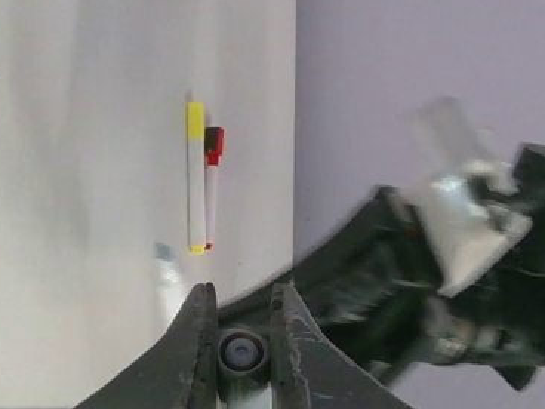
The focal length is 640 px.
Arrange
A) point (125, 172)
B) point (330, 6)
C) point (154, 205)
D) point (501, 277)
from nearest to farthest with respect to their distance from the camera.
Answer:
point (501, 277)
point (125, 172)
point (154, 205)
point (330, 6)

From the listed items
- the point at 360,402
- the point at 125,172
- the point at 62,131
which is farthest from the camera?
the point at 125,172

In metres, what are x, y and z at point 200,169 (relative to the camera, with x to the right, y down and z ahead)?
(-0.060, -0.028, 0.523)

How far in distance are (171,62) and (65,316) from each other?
0.725 ft

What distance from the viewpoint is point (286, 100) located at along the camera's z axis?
30.08 inches

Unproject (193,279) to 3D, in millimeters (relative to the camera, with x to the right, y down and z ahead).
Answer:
(-65, 61, 516)

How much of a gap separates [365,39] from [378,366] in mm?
608

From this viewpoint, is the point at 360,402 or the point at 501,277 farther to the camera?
the point at 501,277

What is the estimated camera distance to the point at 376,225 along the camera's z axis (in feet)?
0.950

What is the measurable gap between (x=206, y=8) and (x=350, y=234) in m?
0.332

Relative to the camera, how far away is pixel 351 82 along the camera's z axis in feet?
2.710

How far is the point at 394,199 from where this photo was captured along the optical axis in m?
0.302

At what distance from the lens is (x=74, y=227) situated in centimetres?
37.2

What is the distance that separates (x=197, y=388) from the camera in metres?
0.087

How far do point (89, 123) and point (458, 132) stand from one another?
0.229 meters

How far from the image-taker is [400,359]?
0.973ft

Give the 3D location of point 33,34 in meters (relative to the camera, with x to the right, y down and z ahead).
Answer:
(-0.130, -0.092, 0.343)

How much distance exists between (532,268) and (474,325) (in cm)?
4.1

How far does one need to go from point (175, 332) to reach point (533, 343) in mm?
265

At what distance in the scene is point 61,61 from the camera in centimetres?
36.6

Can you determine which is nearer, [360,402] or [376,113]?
[360,402]

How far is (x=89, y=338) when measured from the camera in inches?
14.98

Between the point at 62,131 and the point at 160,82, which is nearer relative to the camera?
the point at 62,131
